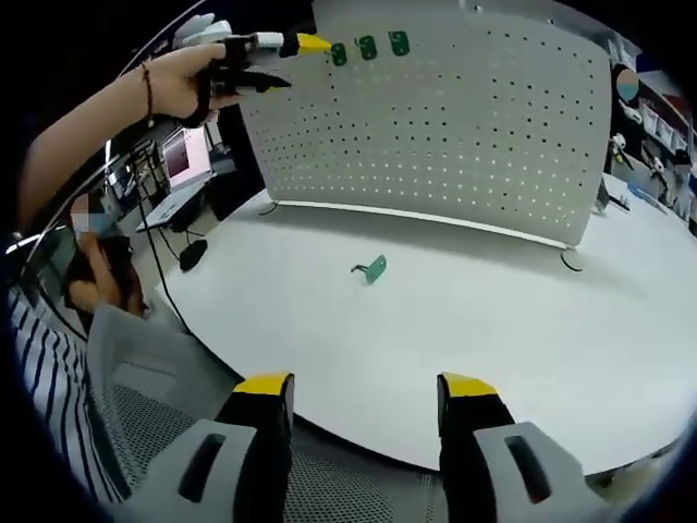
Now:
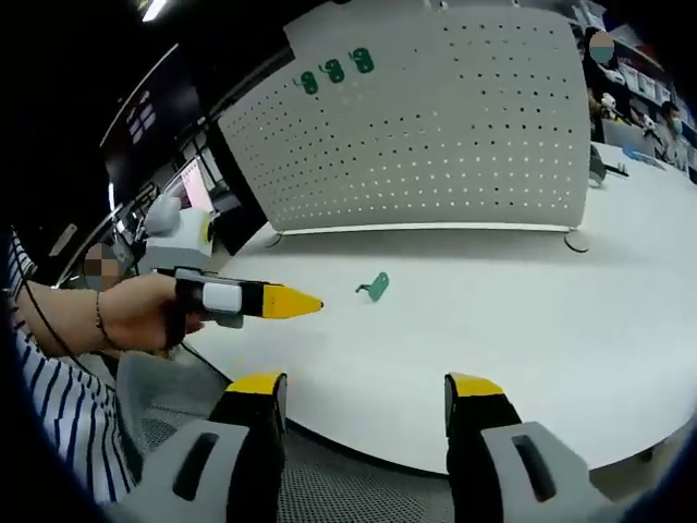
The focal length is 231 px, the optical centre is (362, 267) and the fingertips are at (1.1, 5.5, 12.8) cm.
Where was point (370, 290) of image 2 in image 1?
[367, 272]
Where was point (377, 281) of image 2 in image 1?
[375, 264]
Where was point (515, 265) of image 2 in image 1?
[513, 271]
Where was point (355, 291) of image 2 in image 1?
[350, 271]
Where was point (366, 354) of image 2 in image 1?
[357, 338]
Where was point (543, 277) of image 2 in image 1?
[538, 287]
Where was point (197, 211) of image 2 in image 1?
[193, 170]
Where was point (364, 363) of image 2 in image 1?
[355, 347]
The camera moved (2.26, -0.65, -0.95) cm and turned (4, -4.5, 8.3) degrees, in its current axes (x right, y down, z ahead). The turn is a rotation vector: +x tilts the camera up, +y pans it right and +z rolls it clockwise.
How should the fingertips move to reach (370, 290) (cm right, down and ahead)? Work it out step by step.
In image 1: (367, 272)
Lens distortion: small
Without the rotation = (367, 272) rotated by (-4, 4.5, -8.3) degrees = (387, 286)
Disparity in x = 387 − 370 = 17 px
Pixels from centre = 387 − 362 = 25 px
Depth = (focal length × move right − pixels from centre × move ahead) / disparity = (231 × 2.26 − 25 × (-0.95)) / 17 = (522.06 − (-23.75)) / 17 = 545.81 / 17 = 32.1 cm
Right of the camera = (x − centre x) × depth / focal length = (370 − 362) × 32.1 / 231 = 1.1 cm
Down from the camera = (y − centre y) × depth / focal length = (290 − 267) × 32.1 / 231 = 3.2 cm
Offset = (right, down, depth) − fingertips = (1.1, 3.2, 32.1) − (1.1, 5.5, 12.8) = (0.0, -2.3, 19.3) cm
Would closing now pinch that exact spot? no
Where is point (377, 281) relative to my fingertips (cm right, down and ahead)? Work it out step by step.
In image 1: (375, 264)
Lens distortion: small
Without the rotation = (375, 264) rotated by (-4, 4.5, -8.3) degrees = (394, 277)
Disparity in x = 394 − 377 = 17 px
Pixels from centre = 394 − 362 = 32 px
Depth = (focal length × move right − pixels from centre × move ahead) / disparity = (231 × 2.26 − 32 × (-0.95)) / 17 = (522.06 − (-30.4)) / 17 = 552.46 / 17 = 32.5 cm
Right of the camera = (x − centre x) × depth / focal length = (377 − 362) × 32.5 / 231 = 2.1 cm
Down from the camera = (y − centre y) × depth / focal length = (281 − 267) × 32.5 / 231 = 2.0 cm
Offset = (right, down, depth) − fingertips = (2.1, 2.0, 32.5) − (1.1, 5.5, 12.8) = (1.0, -3.5, 19.7) cm
Would closing now pinch that exact spot? no
